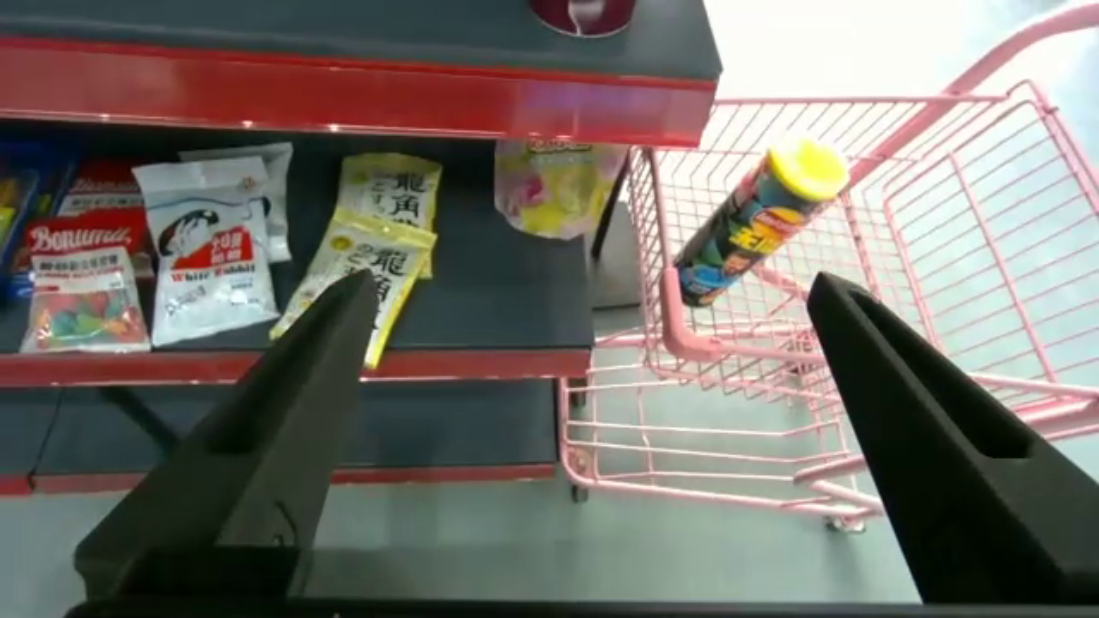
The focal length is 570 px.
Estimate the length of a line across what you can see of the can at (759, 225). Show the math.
Actual span: about 7.0 cm
Edges: (730, 194), (779, 247)
Apparent span = sqrt((779 - 730)^2 + (247 - 194)^2) = 72 px
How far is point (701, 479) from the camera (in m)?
1.159
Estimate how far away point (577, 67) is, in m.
0.316
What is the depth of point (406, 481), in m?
1.029
